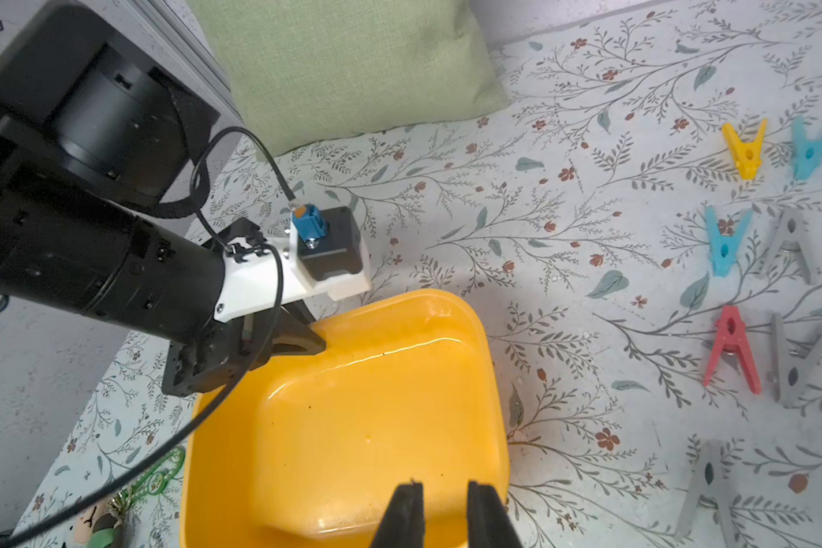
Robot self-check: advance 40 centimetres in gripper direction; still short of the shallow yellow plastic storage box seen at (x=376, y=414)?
no

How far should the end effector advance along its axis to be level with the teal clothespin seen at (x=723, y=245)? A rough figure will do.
Looking down the gripper's axis, the fingertips are behind the teal clothespin seen at (x=723, y=245) by 21 centimetres.

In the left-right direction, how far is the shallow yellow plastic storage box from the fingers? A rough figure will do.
The off-center distance of the shallow yellow plastic storage box from the gripper centerline is 6 centimetres left.

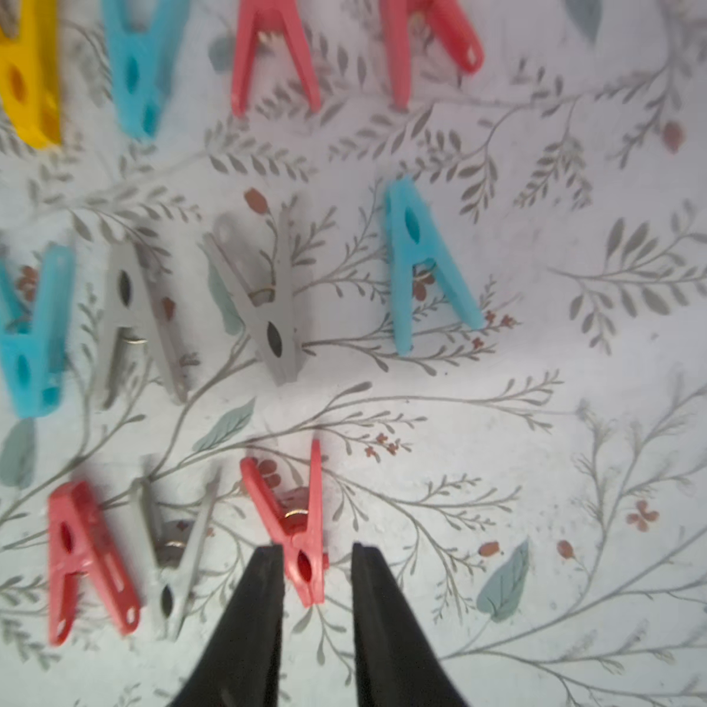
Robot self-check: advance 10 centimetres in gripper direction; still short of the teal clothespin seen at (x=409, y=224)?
no

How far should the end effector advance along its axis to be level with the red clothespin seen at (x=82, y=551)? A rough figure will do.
Looking down the gripper's axis, the fingertips are behind the red clothespin seen at (x=82, y=551) by 3 centimetres.

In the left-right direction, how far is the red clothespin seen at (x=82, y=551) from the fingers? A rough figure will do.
The off-center distance of the red clothespin seen at (x=82, y=551) from the gripper centerline is 8 centimetres left.

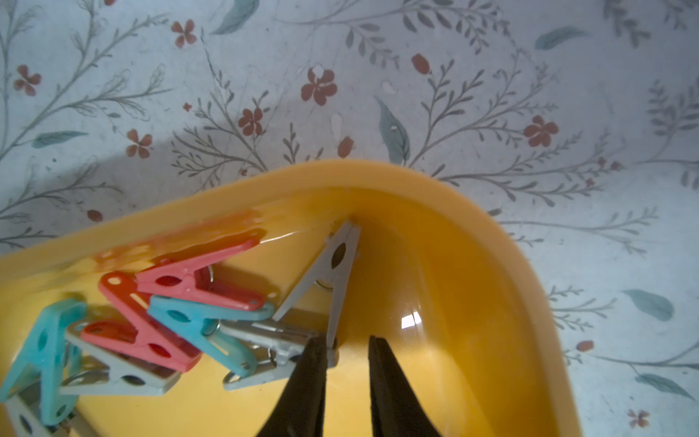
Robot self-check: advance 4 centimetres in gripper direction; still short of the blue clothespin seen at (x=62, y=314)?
no

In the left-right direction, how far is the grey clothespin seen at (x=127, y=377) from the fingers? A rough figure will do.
The off-center distance of the grey clothespin seen at (x=127, y=377) from the gripper centerline is 10 centimetres left.

